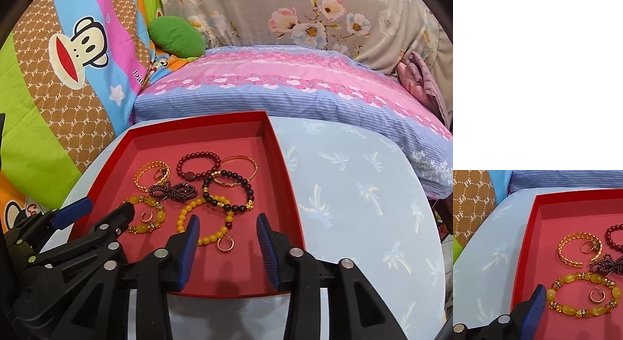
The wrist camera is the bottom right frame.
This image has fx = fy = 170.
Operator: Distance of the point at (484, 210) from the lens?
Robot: Along the camera's viewing axis, the point at (484, 210) is 0.328 meters out.
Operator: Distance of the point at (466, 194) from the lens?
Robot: Along the camera's viewing axis, the point at (466, 194) is 0.278 meters out.
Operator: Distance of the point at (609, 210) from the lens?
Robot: Along the camera's viewing axis, the point at (609, 210) is 0.243 meters out.
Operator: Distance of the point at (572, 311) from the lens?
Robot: Along the camera's viewing axis, the point at (572, 311) is 0.161 meters out.
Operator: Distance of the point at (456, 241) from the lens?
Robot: Along the camera's viewing axis, the point at (456, 241) is 0.274 meters out.
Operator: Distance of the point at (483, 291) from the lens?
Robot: Along the camera's viewing axis, the point at (483, 291) is 0.214 meters out.
